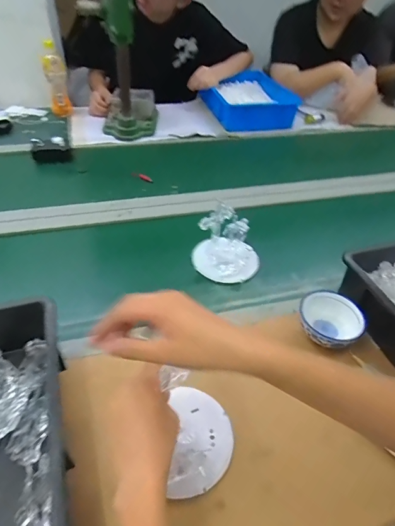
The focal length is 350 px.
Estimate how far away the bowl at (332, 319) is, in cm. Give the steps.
Endpoints: (300, 319), (365, 319)
True size ≈ 10.5 cm
Size in pixels = 365 - 300 = 65 px
Depth = focal length * true size / size in pixels = 350 * 10.5 / 65 = 56.5 cm
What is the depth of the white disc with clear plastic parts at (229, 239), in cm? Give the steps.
Endpoints: (223, 203), (223, 284)
True size ≈ 15.8 cm
Size in pixels = 284 - 203 = 81 px
Depth = focal length * true size / size in pixels = 350 * 15.8 / 81 = 68.3 cm
